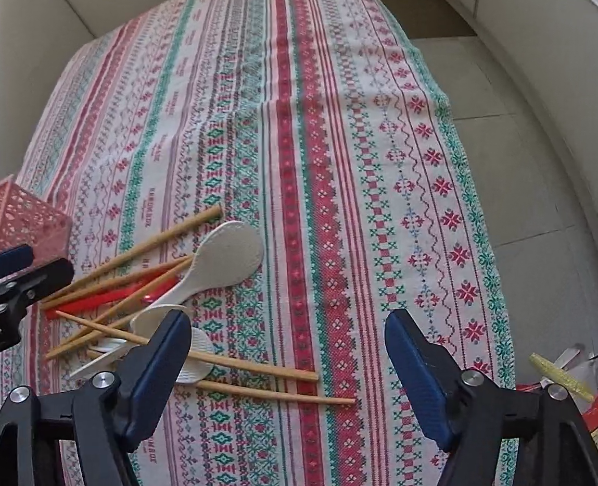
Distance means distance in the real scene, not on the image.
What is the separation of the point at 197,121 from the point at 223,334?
223 mm

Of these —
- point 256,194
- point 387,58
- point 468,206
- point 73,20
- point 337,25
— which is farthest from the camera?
point 73,20

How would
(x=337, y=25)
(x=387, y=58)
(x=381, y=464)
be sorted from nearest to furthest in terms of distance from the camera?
(x=381, y=464), (x=387, y=58), (x=337, y=25)

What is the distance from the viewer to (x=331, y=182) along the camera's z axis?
0.848ft

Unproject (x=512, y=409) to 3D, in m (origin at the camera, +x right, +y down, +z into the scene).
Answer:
(0.060, 0.047, 0.065)

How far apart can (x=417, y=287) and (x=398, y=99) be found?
17.1cm

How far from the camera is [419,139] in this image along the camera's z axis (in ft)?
0.84

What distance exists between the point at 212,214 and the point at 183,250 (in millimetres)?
40

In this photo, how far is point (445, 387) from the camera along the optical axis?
7.4cm

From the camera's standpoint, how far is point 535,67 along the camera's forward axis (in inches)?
18.76

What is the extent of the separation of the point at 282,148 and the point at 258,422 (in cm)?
22.7

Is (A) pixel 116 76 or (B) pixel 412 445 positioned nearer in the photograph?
(B) pixel 412 445

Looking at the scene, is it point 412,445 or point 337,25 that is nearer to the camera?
point 412,445

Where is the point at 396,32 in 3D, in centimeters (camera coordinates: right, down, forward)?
(12.2, -25.6, 31.7)

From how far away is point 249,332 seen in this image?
232 mm

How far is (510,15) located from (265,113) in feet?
2.22

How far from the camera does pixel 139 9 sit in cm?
78.9

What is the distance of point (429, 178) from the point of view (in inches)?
9.52

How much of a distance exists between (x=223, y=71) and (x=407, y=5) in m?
0.85

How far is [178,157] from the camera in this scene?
0.29 meters

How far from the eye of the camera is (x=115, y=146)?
333 mm

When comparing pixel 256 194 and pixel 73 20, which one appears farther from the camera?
pixel 73 20

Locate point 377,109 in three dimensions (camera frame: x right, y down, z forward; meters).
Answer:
(0.073, -0.122, 0.270)
